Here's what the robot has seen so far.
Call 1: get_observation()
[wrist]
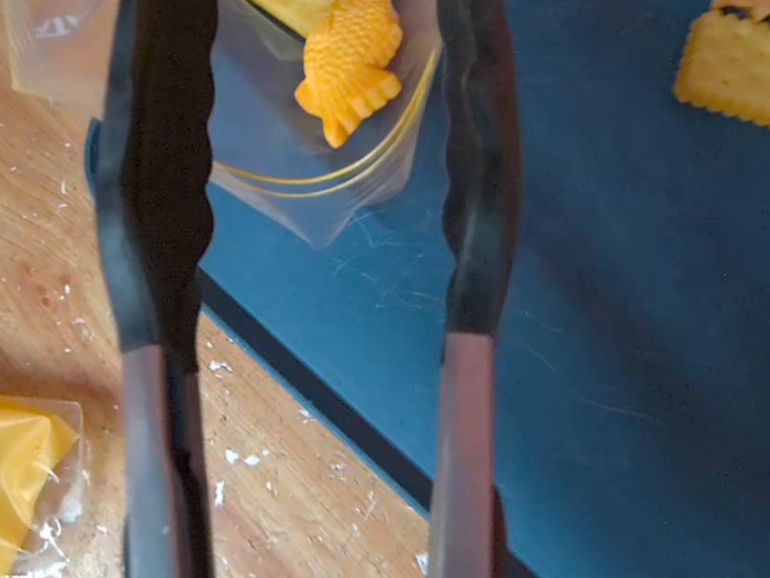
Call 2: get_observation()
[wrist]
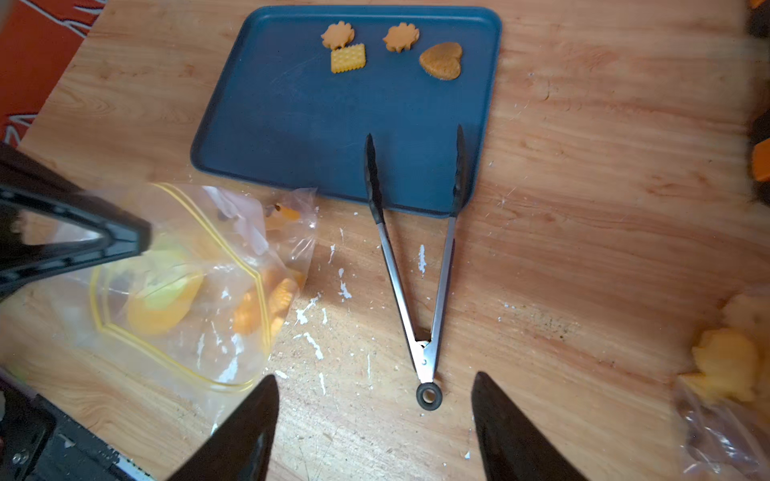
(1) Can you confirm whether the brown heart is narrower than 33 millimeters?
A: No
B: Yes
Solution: A
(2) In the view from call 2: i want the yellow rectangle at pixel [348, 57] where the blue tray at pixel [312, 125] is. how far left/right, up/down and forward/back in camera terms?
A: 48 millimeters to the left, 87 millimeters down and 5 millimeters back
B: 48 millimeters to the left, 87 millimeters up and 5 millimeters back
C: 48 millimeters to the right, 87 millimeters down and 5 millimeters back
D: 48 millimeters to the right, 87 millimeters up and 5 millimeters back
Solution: A
